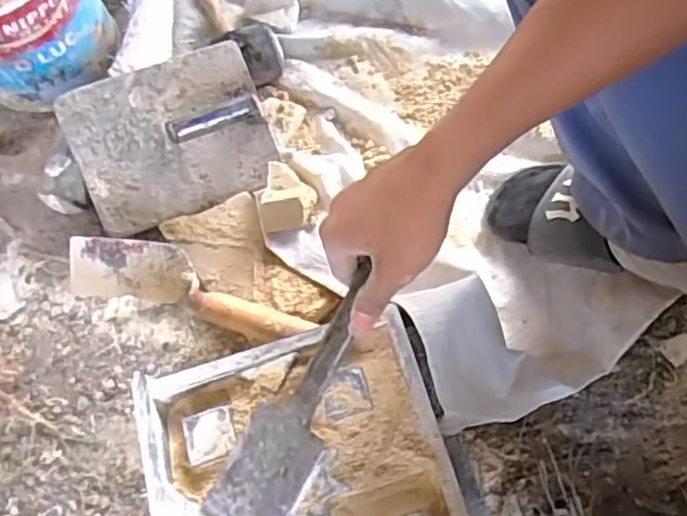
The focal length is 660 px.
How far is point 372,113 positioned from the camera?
30.71 inches

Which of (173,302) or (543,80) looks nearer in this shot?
(543,80)

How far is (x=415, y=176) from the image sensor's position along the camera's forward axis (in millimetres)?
404

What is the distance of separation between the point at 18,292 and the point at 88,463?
8.28 inches

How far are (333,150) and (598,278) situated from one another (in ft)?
1.08

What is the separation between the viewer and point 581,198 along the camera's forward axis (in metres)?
0.62

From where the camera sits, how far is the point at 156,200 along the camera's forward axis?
0.75m

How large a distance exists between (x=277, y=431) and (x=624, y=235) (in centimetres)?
35.7

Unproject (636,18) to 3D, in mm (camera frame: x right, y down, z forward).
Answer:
(169, -138, 355)

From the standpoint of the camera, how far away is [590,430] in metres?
0.63

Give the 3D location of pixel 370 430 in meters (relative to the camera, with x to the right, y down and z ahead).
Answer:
(0.025, 0.137, 0.535)

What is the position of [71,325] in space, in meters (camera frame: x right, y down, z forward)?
(-0.285, 0.070, 0.738)

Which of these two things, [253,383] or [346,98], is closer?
[253,383]

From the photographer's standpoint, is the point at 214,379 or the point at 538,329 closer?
the point at 214,379

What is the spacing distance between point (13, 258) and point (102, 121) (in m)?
0.19

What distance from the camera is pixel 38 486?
0.68 m

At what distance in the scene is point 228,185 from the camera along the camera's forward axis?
0.76 metres

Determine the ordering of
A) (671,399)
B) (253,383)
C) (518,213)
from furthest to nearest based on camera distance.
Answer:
(518,213) > (671,399) > (253,383)

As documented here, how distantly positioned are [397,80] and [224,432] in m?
0.48

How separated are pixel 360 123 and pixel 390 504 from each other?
0.44 meters

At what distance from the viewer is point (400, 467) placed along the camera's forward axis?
52.4 centimetres

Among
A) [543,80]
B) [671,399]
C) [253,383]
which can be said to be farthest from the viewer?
[671,399]

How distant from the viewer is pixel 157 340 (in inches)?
28.25
